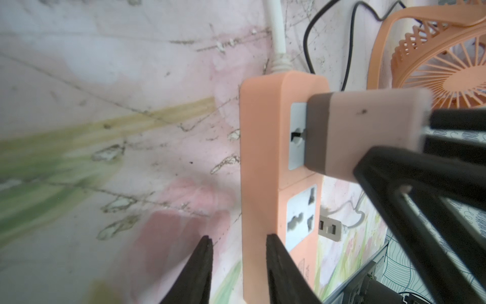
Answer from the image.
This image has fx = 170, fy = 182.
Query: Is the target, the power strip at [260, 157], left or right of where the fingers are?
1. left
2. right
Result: 2
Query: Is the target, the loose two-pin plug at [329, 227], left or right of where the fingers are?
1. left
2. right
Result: 2
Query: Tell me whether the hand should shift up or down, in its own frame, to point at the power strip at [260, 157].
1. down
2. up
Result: 2
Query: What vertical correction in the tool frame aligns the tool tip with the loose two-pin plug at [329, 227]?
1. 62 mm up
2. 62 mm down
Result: 2
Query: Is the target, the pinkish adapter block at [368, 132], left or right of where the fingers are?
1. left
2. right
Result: 2
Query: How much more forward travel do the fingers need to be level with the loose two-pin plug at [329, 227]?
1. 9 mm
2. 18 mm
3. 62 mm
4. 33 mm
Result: 3
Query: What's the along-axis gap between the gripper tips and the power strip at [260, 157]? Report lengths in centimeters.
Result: 2.1 cm.
